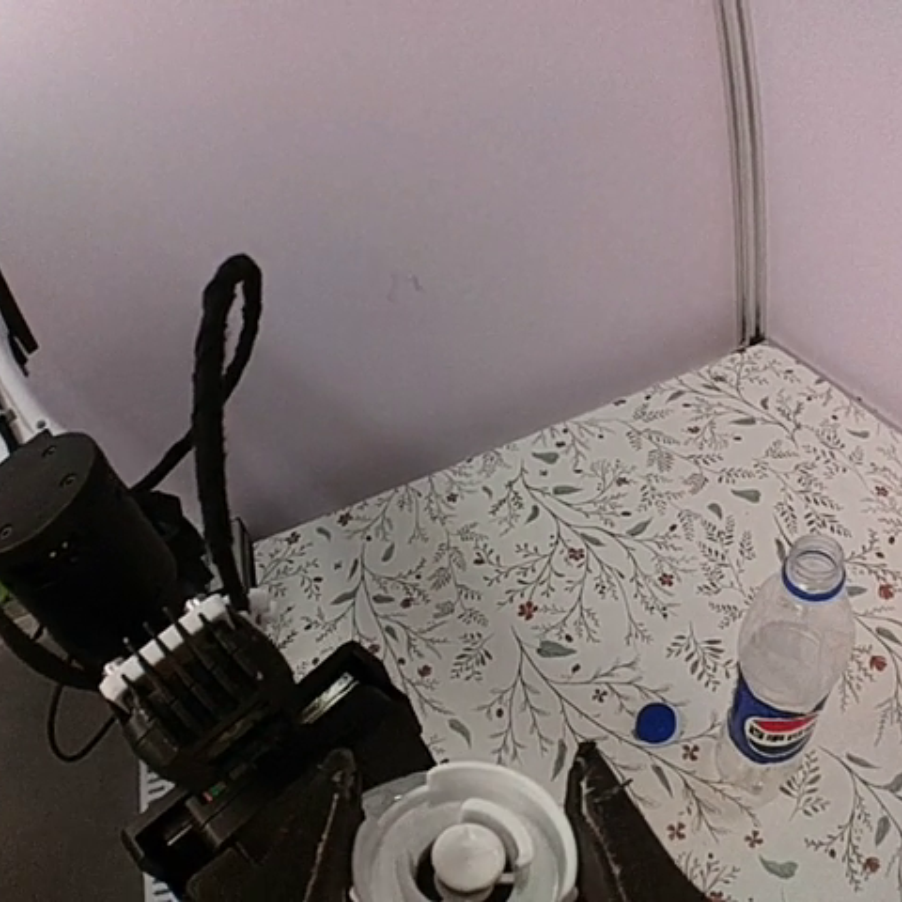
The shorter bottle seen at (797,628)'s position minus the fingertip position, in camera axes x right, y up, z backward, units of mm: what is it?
(154, -30, -162)
